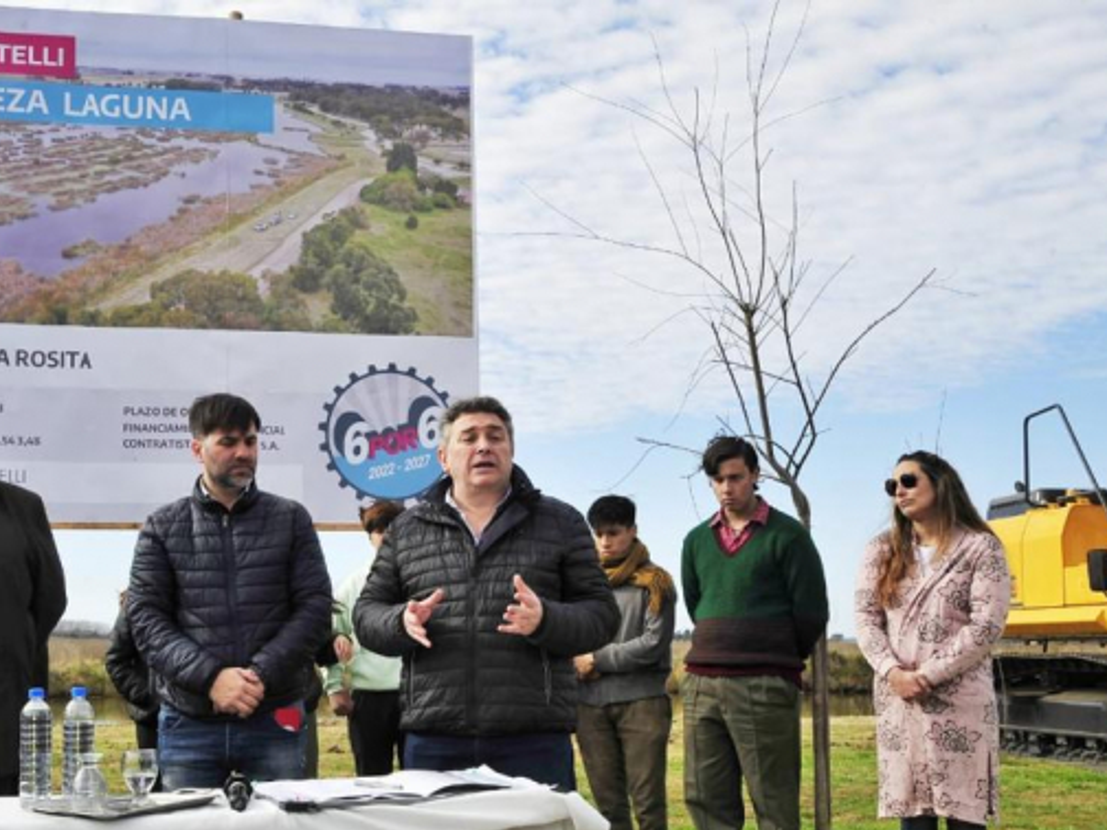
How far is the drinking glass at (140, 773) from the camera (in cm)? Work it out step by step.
Opposite edges: (140, 748), (140, 804)
Physical size ≈ 12.2 cm
Size in the image = 804 - 748 = 56 px
Focal length ≈ 1390 px
Depth = focal length × physical size / size in the image = 1390 × 12.2 / 56 = 302.8 cm
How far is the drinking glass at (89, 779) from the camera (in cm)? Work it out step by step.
Opposite edges: (89, 752), (89, 814)
Physical size ≈ 13.4 cm
Size in the image = 814 - 752 = 62 px
Depth = focal length × physical size / size in the image = 1390 × 13.4 / 62 = 300.4 cm
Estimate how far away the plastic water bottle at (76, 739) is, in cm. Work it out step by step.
Opposite edges: (74, 685), (72, 792)
Physical size ≈ 24.8 cm
Size in the image = √((74 - 72)² + (792 - 685)²) = 107 px
Depth = focal length × physical size / size in the image = 1390 × 24.8 / 107 = 322.2 cm
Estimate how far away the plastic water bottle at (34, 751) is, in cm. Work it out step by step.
Opposite edges: (34, 687), (32, 801)
Physical size ≈ 26.5 cm
Size in the image = √((34 - 32)² + (801 - 687)²) = 114 px
Depth = focal length × physical size / size in the image = 1390 × 26.5 / 114 = 323.1 cm
